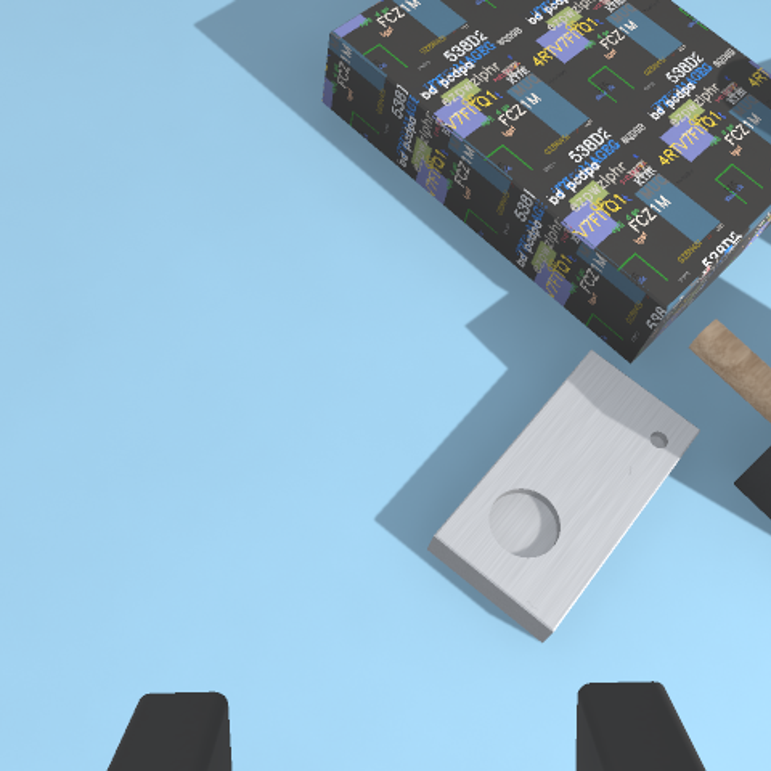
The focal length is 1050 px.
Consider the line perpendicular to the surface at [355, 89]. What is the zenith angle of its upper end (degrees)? 90
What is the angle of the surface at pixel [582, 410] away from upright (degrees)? 90
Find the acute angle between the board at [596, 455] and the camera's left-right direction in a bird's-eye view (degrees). 51
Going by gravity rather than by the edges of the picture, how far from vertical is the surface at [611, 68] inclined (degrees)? 90
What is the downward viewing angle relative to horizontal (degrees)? 61
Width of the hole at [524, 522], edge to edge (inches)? 0.9
